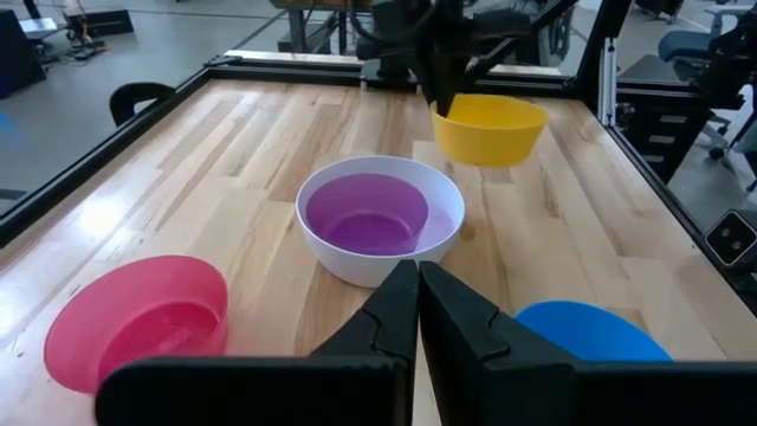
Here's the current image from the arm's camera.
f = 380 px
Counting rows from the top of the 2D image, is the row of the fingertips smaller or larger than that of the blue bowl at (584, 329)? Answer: smaller
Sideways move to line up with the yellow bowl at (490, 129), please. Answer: right 0.093 metres
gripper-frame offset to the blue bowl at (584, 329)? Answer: right 0.152 metres, down 0.133 metres and forward 0.159 metres
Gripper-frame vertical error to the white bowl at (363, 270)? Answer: down 0.104 metres
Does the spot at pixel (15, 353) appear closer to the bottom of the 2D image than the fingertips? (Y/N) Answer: Y
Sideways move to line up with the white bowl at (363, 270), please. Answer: left 0.026 metres
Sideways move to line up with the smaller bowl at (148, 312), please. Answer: left 0.218 metres
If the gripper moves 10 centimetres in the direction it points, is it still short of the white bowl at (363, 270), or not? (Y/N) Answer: Y
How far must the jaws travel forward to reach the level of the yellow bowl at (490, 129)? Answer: around 0.277 metres
